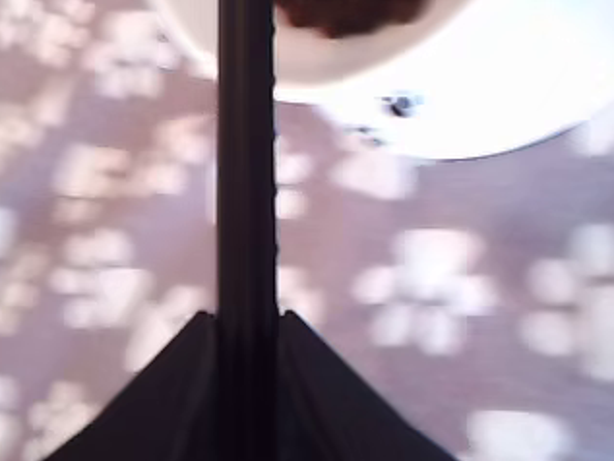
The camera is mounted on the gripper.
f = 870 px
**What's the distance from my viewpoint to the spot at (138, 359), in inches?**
10.3 inches

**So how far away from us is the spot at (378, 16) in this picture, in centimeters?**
17.1 centimeters

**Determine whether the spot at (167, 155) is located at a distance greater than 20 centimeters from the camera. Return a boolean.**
true

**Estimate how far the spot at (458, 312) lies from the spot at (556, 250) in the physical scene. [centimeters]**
2.6 centimeters

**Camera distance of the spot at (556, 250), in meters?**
0.195 meters

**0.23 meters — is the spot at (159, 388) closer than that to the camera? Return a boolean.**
true

